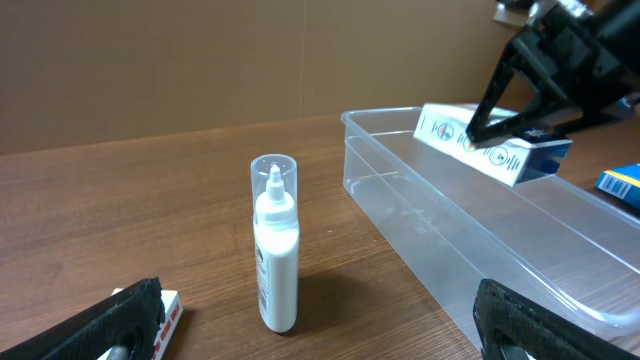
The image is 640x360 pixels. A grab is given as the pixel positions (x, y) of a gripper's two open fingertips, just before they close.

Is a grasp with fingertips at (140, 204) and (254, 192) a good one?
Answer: No

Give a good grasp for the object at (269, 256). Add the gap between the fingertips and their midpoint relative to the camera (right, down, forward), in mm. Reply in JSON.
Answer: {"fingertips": [[235, 209], [313, 206]], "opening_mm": 51, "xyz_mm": [-30, 18, 216]}

